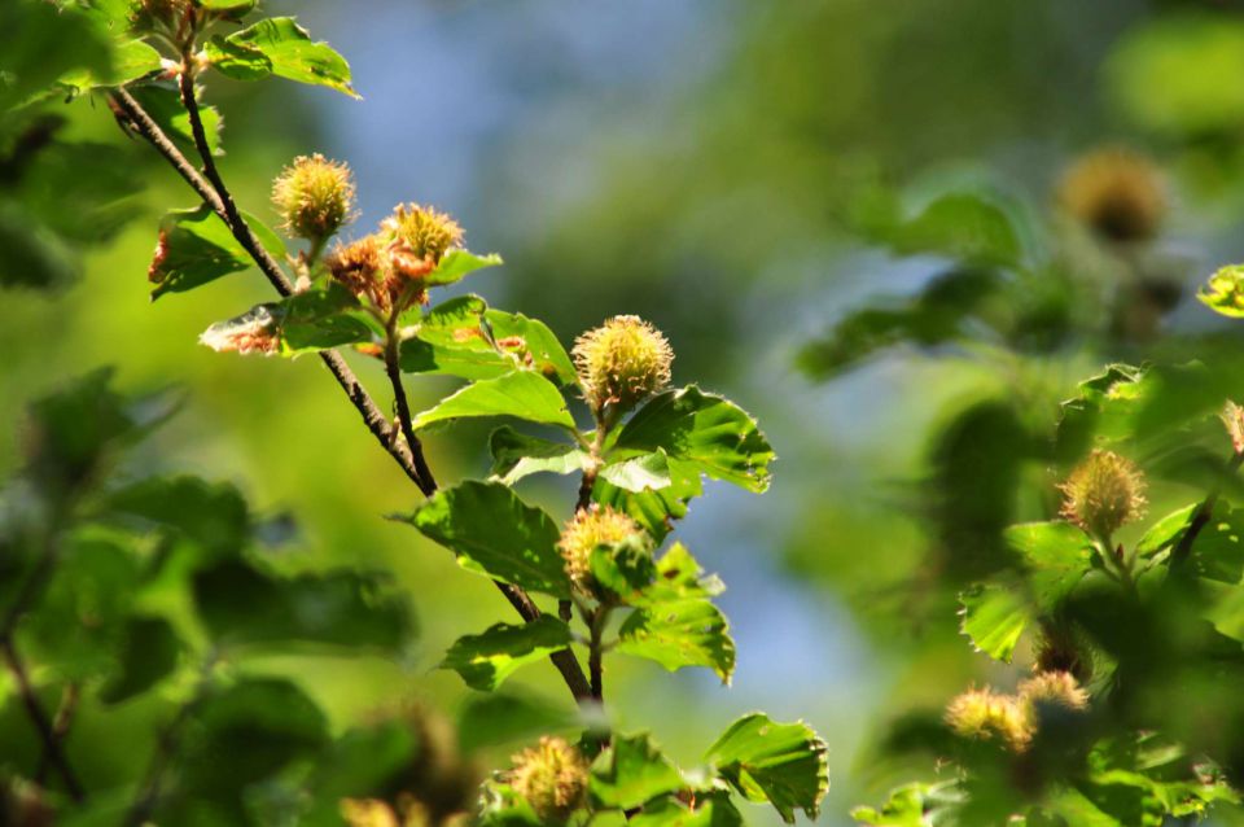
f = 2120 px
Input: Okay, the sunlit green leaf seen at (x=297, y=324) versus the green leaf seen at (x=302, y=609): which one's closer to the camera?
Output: Should be the green leaf.
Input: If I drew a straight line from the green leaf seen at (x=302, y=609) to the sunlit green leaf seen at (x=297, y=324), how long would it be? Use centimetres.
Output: It's about 11.7cm.
